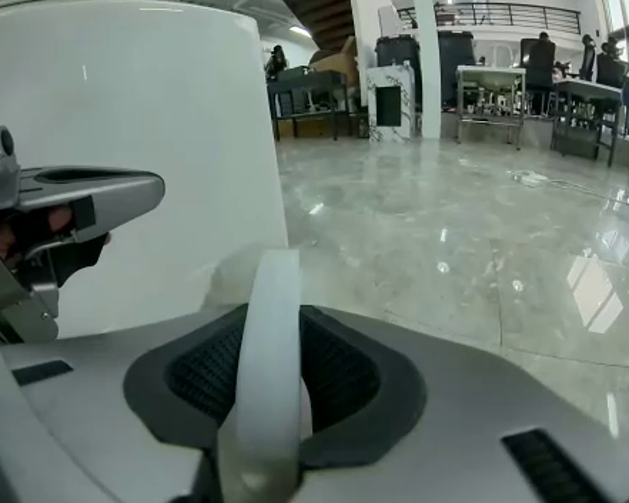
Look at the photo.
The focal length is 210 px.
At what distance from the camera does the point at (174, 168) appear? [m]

Maybe 0.228 metres.

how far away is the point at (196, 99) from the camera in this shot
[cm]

Roughly 21.1 centimetres.

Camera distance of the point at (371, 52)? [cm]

Roughly 229.5 centimetres.

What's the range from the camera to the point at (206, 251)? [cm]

31.2 centimetres or so.

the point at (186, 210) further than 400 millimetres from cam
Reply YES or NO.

NO

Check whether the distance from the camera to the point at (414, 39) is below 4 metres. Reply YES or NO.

YES

